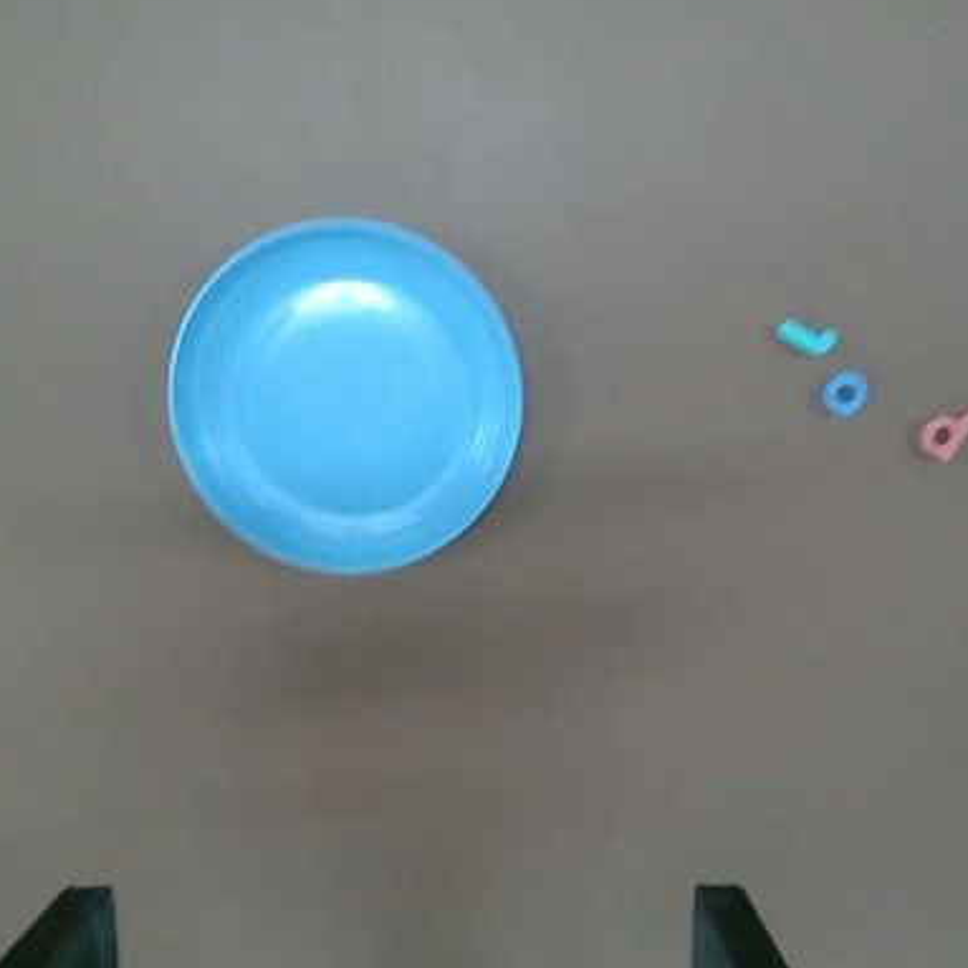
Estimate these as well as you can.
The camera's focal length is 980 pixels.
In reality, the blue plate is 8 inches wide.
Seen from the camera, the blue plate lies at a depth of 22 inches.
